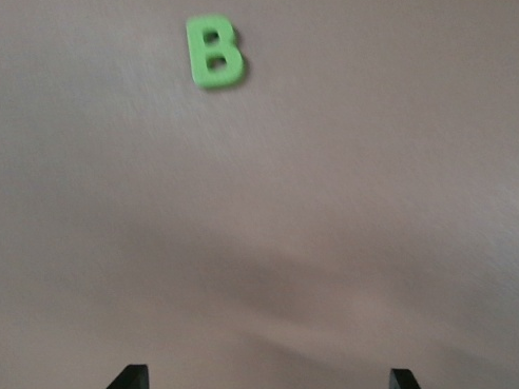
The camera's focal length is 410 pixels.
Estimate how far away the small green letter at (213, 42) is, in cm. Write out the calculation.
Real span: about 3.3 cm
Opposite edges: (210, 15), (220, 86)
Apparent span = sqrt((220 - 210)^2 + (86 - 15)^2) = 72 px
Distance = focal length * real span / apparent span = 410 * 3.3 / 72 = 18.8 cm
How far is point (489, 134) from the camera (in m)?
0.20
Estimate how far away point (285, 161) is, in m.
0.20
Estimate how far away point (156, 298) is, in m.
0.22
